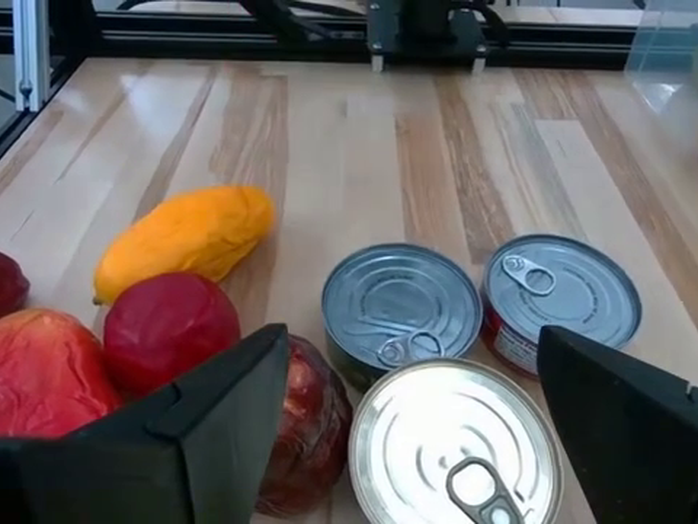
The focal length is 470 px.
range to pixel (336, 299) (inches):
10.1
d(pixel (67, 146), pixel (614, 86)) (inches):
20.7
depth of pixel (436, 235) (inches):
13.1
